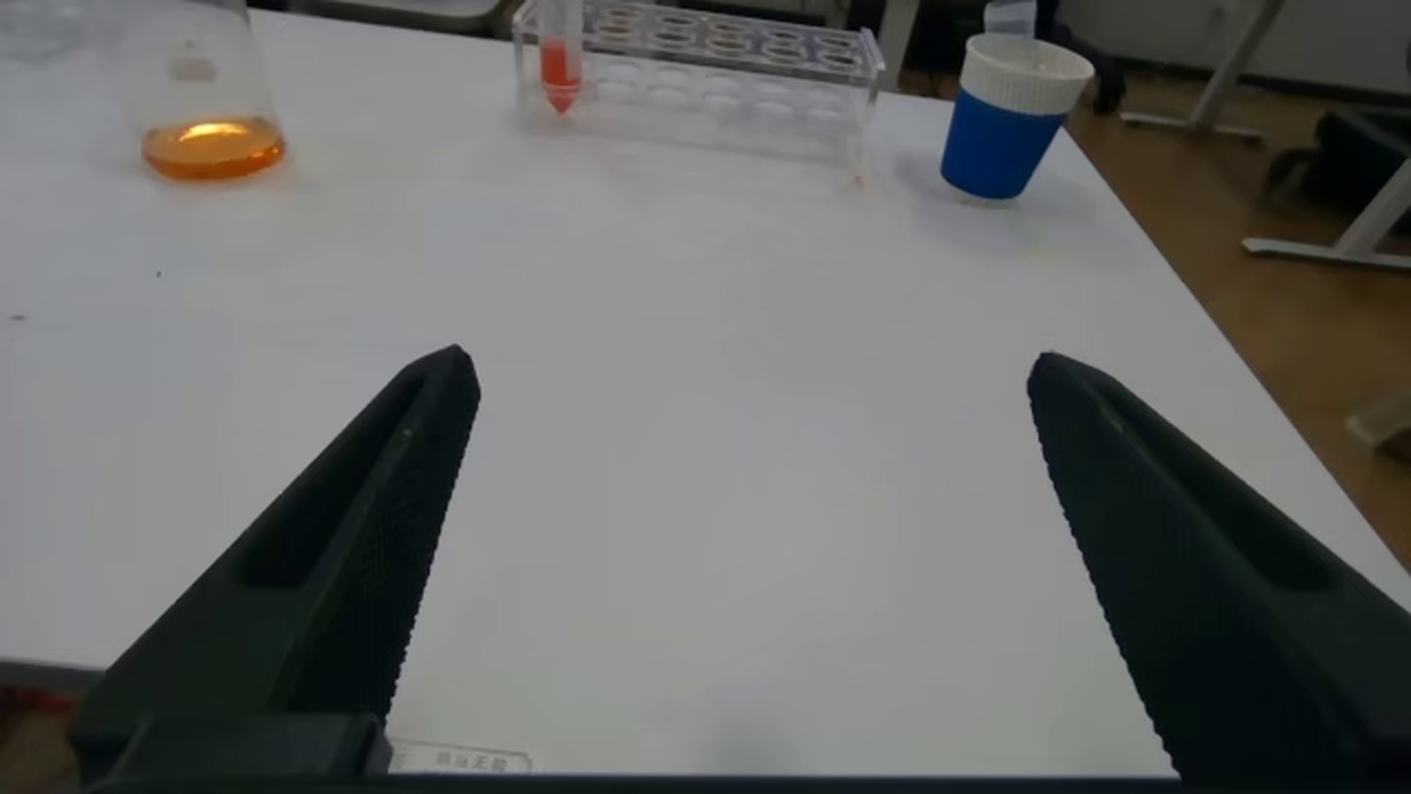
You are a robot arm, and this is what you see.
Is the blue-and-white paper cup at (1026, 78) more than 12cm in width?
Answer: No
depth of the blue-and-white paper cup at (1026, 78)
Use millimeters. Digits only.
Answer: 420
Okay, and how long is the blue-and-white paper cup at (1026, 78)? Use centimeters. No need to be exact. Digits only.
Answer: 10
